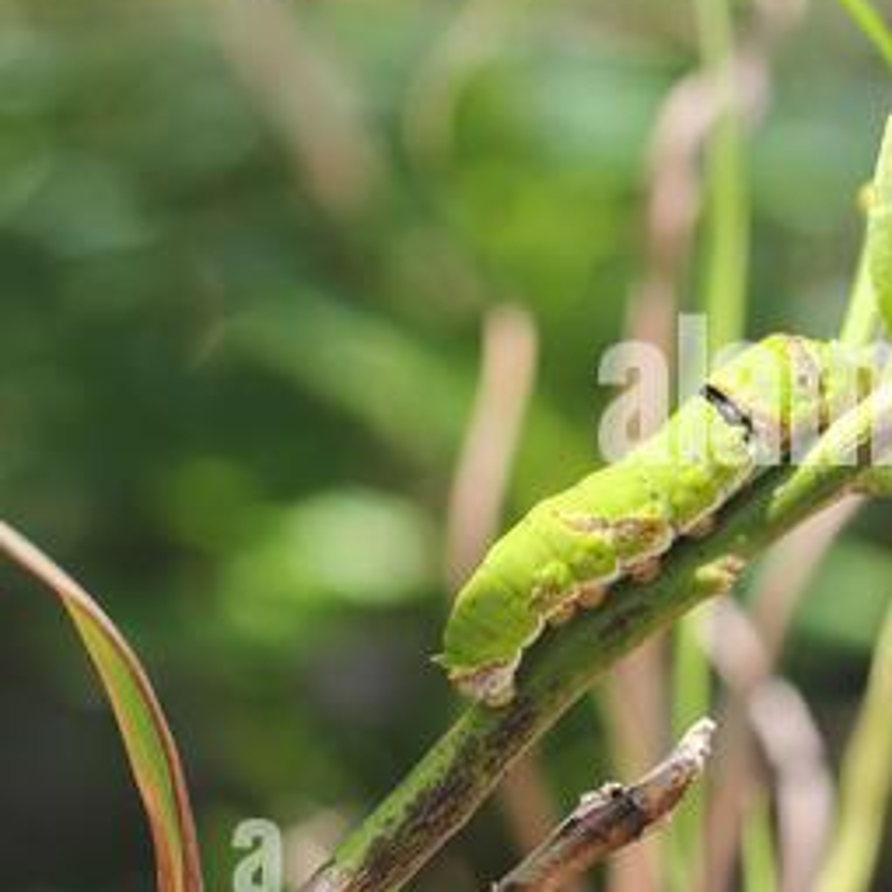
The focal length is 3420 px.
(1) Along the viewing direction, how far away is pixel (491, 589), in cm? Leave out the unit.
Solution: 28.9
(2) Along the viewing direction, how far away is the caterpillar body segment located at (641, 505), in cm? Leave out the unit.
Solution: 28.3
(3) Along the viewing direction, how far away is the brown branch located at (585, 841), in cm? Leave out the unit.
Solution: 27.6
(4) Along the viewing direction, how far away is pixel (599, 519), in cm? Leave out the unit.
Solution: 28.3
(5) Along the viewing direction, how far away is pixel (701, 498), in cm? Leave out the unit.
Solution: 28.2
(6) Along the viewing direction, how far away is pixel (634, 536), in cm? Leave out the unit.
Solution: 28.3
